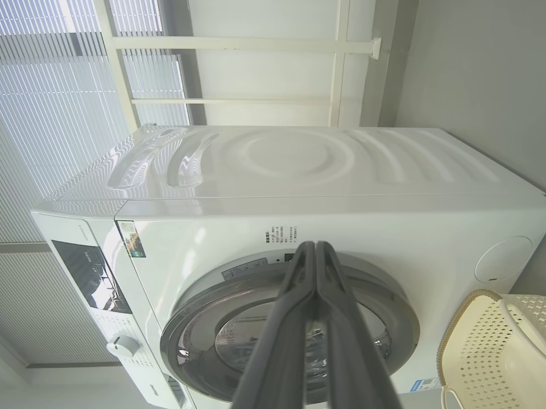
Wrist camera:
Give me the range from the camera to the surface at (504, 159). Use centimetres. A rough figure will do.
Looks like 55 centimetres.
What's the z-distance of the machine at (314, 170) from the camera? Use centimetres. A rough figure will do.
Its depth is about 53 centimetres.
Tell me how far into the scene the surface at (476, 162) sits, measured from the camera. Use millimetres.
It's 559 millimetres away.
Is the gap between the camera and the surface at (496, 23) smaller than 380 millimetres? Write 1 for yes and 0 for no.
0
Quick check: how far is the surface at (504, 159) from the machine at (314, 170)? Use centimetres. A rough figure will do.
42 centimetres or so.
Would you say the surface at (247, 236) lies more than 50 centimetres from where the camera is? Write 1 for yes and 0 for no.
0
